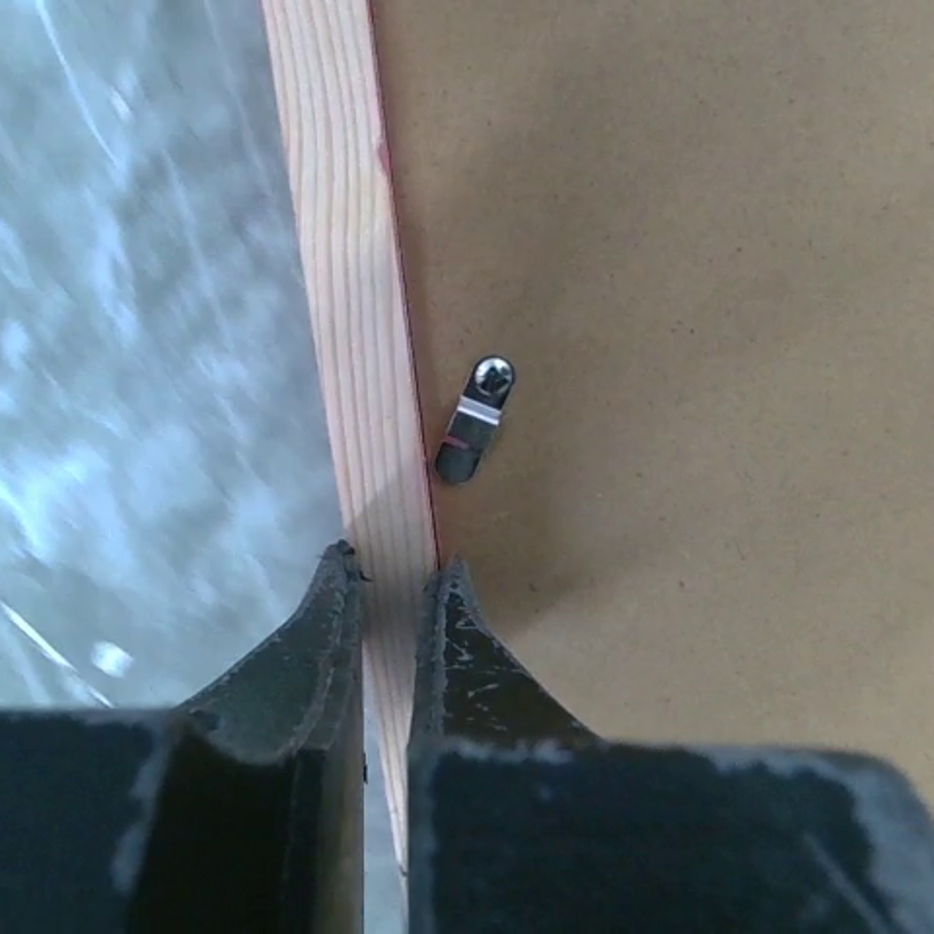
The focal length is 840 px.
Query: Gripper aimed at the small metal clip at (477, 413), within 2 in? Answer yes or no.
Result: Yes.
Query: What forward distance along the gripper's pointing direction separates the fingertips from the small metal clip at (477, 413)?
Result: 1.9 cm.
